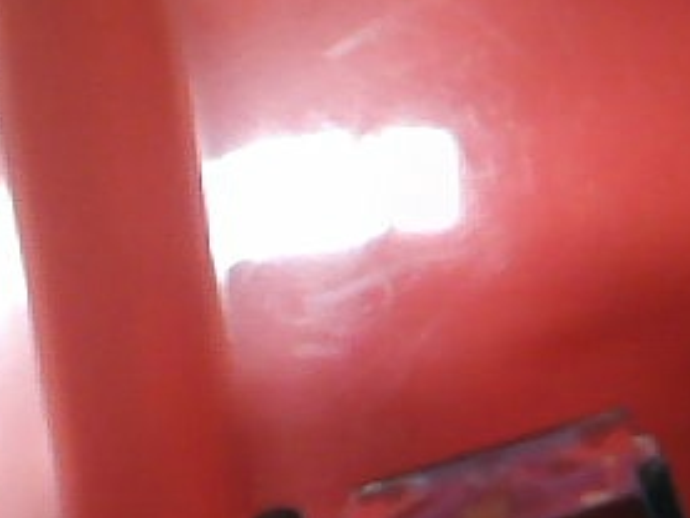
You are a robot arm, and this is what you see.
The red tray at pixel <596, 70> — depth, in millimetres? -> 155 mm
Based on this photo, what's the distance between the red tray at pixel <596, 70> and point <205, 158>, in millimetres? -> 52 mm
How far is point <205, 158> from me, looking through this camera, in millimetres? -> 163 mm
How far is point <574, 270> from where the picture was taken, in millimetres? -> 159 mm
